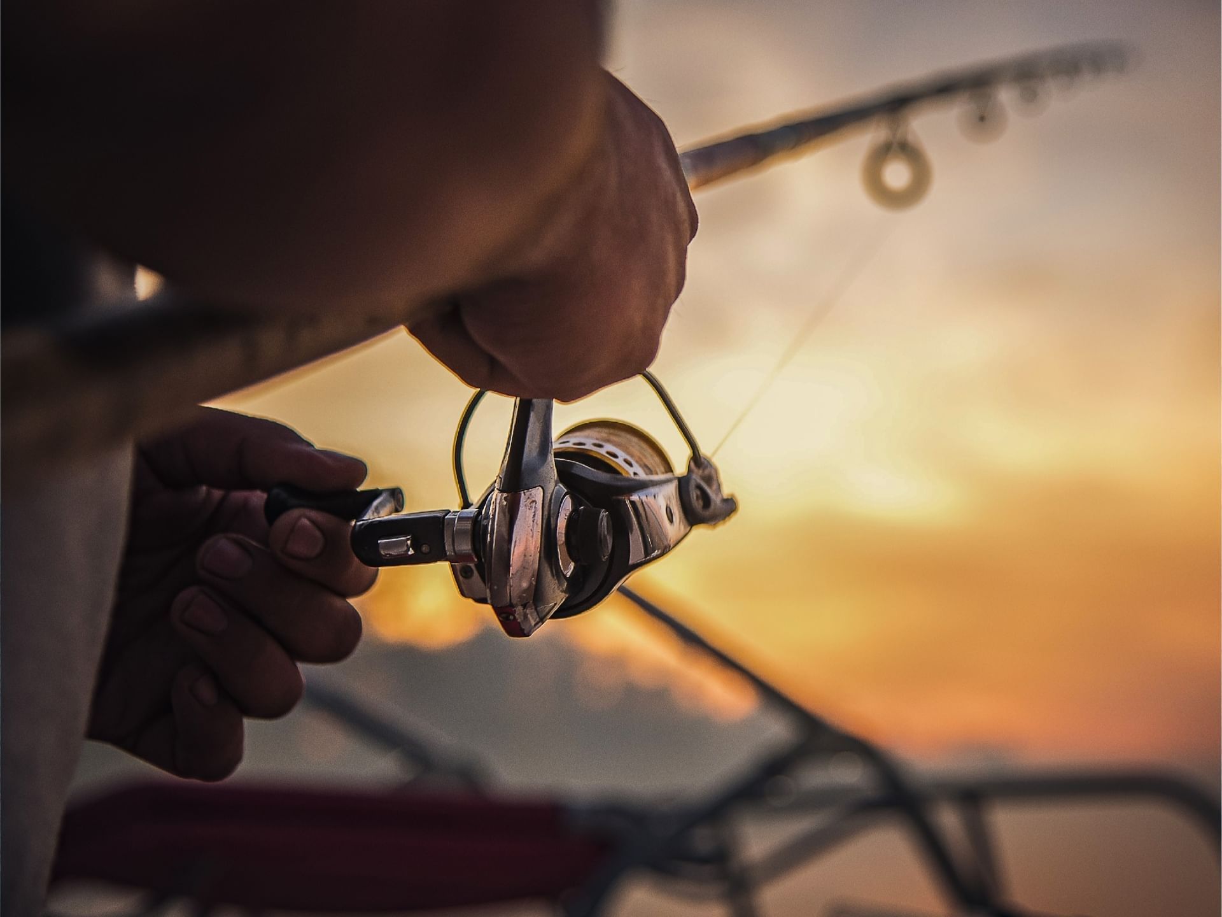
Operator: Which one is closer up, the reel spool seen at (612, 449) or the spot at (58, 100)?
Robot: spot at (58, 100)
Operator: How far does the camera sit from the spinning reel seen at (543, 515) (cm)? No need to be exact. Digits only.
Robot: 47
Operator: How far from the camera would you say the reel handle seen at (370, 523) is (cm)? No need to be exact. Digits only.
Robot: 49
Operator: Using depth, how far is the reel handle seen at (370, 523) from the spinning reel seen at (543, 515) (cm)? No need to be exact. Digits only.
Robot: 5
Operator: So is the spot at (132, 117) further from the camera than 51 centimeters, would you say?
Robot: No
